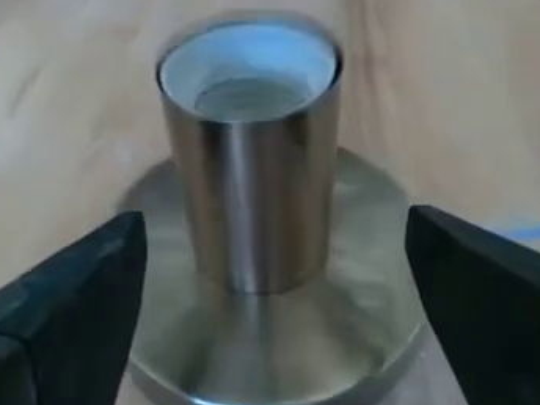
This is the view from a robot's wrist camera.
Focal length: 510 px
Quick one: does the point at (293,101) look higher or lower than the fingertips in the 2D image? Higher.
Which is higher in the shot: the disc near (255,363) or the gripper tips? The gripper tips.
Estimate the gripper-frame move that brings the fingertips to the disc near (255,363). 0.2in to the left, 1.8in down and 0.5in forward.
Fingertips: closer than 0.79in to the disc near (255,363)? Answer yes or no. No.
